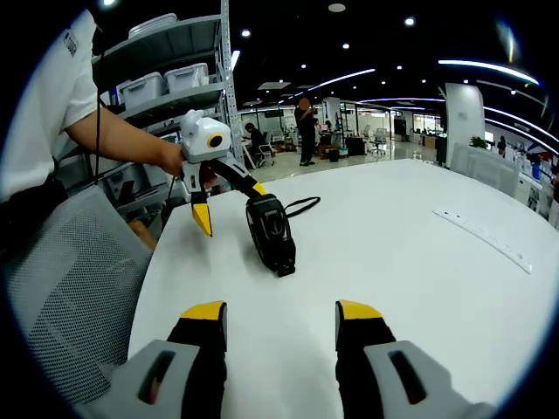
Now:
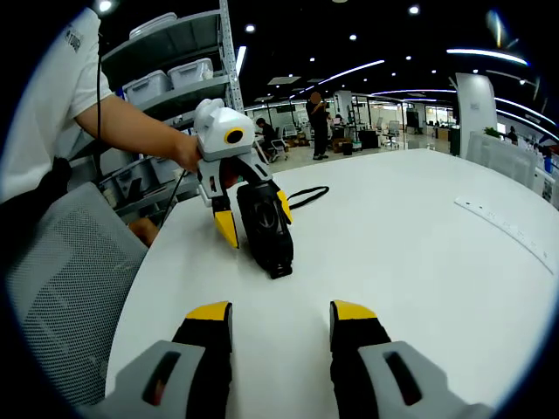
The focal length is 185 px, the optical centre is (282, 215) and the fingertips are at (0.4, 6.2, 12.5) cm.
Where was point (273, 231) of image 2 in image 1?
[280, 237]
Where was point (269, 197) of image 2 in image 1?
[277, 209]
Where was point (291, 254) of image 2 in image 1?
[293, 256]
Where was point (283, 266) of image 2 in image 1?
[288, 266]
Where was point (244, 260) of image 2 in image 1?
[250, 261]
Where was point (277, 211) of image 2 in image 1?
[284, 221]
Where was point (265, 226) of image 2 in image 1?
[275, 233]
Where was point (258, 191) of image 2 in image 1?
[268, 204]
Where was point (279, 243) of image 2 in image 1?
[283, 246]
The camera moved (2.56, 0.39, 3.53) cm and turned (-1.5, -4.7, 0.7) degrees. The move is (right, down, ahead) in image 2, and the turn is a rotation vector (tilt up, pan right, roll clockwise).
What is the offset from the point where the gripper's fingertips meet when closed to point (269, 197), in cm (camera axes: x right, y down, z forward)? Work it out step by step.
Same point in image 1: (277, 209)
Lens distortion: small
Without the rotation = (277, 209) rotated by (1.5, 4.7, -0.7) degrees = (292, 204)
Shift in x = 292 − 269 = 23 px
Pixels from centre = 292 − 282 = 10 px
Depth = (focal length × move right − pixels from centre × move ahead) / shift = (185 × 2.56 − 10 × 3.53) / 23 = (473.6 − 35.3) / 23 = 438.3 / 23 = 19.1 cm
Right of the camera = (x − centre x) × depth / focal length = (269 − 282) × 19.1 / 185 = -1.3 cm
Down from the camera = (y − centre y) × depth / focal length = (197 − 215) × 19.1 / 185 = -1.9 cm
From the fingertips = (right, down, depth) − fingertips = (-1.3, -1.9, 19.1) − (0.4, 6.2, 12.5) = (-1.7, -8.1, 6.6) cm
Between the fingers? no
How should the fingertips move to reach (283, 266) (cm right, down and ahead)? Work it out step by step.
Same point in image 1: (288, 266)
Lens distortion: small
Without the rotation = (288, 266) rotated by (1.5, 4.7, -0.7) degrees = (304, 261)
Shift in x = 304 − 283 = 21 px
Pixels from centre = 304 − 282 = 22 px
Depth = (focal length × move right − pixels from centre × move ahead) / shift = (185 × 2.56 − 22 × 3.53) / 21 = (473.6 − 77.66) / 21 = 395.94 / 21 = 18.9 cm
Right of the camera = (x − centre x) × depth / focal length = (283 − 282) × 18.9 / 185 = 0.1 cm
Down from the camera = (y − centre y) × depth / focal length = (266 − 215) × 18.9 / 185 = 5.2 cm
From the fingertips = (right, down, depth) − fingertips = (0.1, 5.2, 18.9) − (0.4, 6.2, 12.5) = (-0.3, -1.0, 6.4) cm
Between the fingers? no
